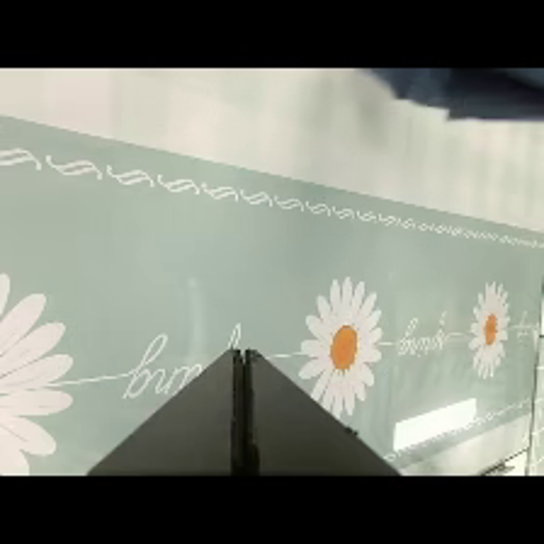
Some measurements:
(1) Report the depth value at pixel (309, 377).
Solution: 0.459m
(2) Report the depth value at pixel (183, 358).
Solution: 0.364m
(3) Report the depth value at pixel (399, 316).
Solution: 0.553m
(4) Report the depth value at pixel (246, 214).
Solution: 0.395m
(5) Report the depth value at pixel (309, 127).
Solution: 0.436m
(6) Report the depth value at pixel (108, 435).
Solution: 0.328m
